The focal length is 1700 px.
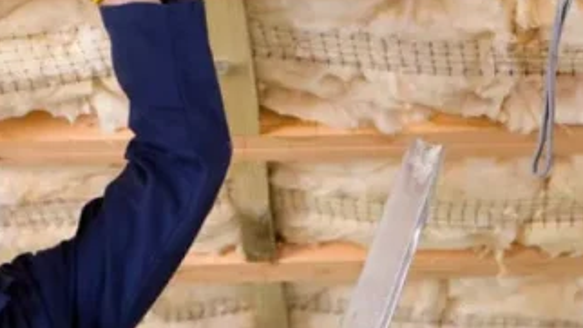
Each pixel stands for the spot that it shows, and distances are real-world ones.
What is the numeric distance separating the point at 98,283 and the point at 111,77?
905 mm

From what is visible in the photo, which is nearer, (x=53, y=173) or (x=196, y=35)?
(x=196, y=35)

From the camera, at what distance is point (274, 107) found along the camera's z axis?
329 centimetres

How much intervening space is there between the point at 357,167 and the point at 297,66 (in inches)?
18.4

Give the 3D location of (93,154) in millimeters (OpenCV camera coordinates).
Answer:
(-389, -18, 3335)

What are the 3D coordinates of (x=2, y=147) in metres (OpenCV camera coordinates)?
(-0.55, -0.03, 3.25)

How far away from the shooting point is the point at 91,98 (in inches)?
126

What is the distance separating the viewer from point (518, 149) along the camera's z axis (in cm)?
334

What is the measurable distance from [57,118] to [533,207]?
1.05m

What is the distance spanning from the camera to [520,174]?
3554mm

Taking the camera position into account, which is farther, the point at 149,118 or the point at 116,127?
the point at 116,127

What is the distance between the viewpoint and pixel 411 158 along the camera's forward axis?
215cm

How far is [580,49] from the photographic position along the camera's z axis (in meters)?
3.08

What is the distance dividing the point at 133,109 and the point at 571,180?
56.8 inches

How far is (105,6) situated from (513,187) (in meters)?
1.43

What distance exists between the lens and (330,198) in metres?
3.66

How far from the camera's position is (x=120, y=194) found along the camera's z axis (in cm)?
234

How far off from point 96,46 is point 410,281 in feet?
4.34

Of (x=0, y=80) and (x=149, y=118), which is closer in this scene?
(x=149, y=118)

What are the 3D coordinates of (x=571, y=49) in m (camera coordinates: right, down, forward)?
(0.50, -0.20, 3.08)

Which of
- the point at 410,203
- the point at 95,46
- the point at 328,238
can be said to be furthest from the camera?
the point at 328,238

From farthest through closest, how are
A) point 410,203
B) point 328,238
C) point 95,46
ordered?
1. point 328,238
2. point 95,46
3. point 410,203

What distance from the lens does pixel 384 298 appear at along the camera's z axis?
80.4 inches
